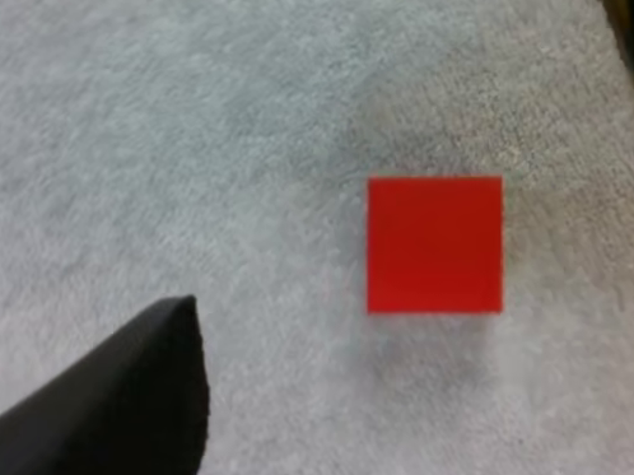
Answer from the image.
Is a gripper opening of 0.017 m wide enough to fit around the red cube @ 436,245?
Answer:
no
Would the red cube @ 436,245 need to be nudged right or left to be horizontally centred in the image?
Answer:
left
